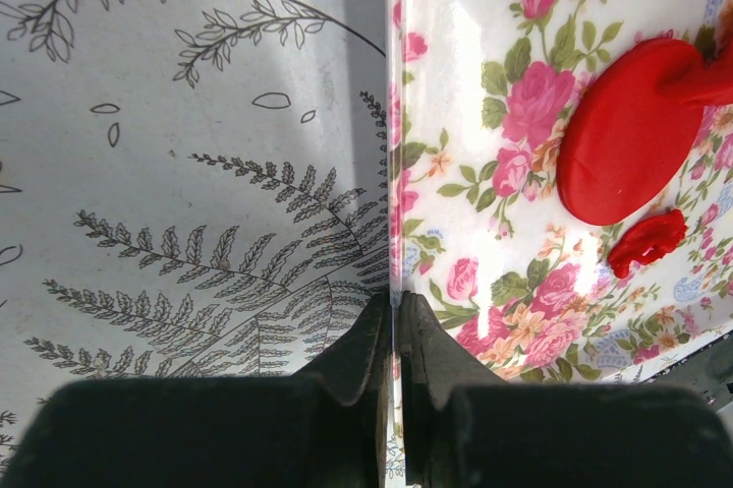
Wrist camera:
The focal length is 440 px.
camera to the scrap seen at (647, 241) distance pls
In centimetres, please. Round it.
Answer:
Approximately 19 centimetres
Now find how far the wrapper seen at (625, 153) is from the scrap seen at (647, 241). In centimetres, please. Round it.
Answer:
Approximately 6 centimetres
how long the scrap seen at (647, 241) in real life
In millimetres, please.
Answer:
Approximately 39 millimetres
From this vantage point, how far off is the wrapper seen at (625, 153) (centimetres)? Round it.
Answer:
Approximately 15 centimetres
